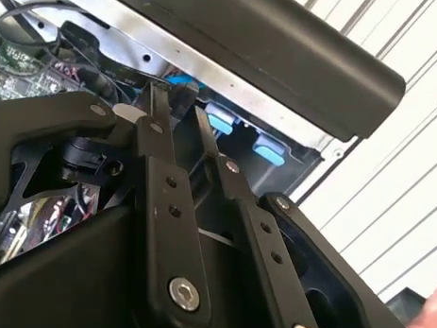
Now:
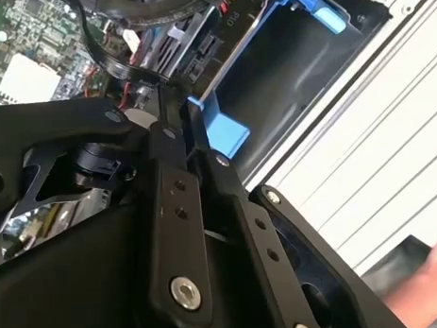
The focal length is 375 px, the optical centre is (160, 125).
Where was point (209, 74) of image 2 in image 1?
hidden
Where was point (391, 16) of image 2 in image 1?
[323, 159]
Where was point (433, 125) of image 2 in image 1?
[411, 196]
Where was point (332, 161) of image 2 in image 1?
hidden
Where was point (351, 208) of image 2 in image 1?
hidden
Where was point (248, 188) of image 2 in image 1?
hidden
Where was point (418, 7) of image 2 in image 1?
[346, 154]
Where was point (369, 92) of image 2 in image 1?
[345, 165]
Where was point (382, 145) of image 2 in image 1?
[361, 213]
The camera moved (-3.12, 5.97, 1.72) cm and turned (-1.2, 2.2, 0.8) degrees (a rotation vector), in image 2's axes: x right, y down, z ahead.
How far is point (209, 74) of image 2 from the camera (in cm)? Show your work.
Same point in image 1: hidden, so can't triangulate
Depth ≈ 19.8 cm
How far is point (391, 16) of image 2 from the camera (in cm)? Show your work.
Same point in image 1: (323, 159)
Lens distortion: small
Corrected for the turn = (323, 159) rotated by (1.2, -2.2, -0.8) degrees = (306, 148)
Disparity in y = 148 − 16 = 132 px
Pixels from centre = 148 − 125 = 23 px
Depth = (focal length × move down − pixels from centre × move ahead) ÷ disparity = (375 × 5.97 − 23 × 1.72) ÷ 132 = (2238.75 − 39.56) ÷ 132 = 2199.19 ÷ 132 = 16.7 cm
